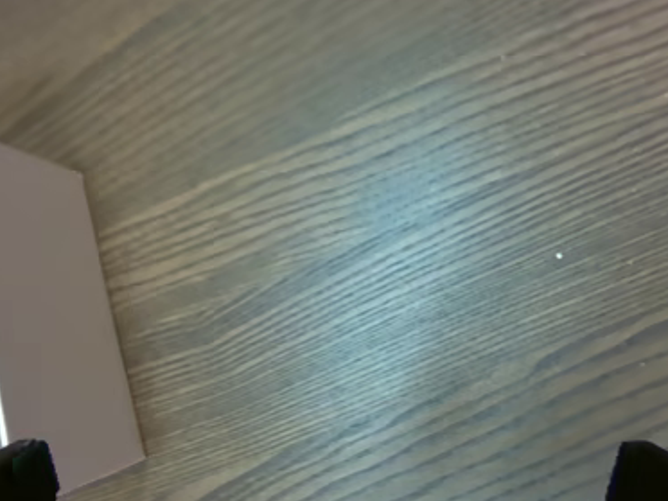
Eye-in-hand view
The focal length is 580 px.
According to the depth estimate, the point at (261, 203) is 0.345 m from the camera.
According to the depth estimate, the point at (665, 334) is 0.288 m from the camera.
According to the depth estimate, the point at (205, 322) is 0.344 m from the camera.
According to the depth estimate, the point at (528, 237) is 0.309 m from the camera.
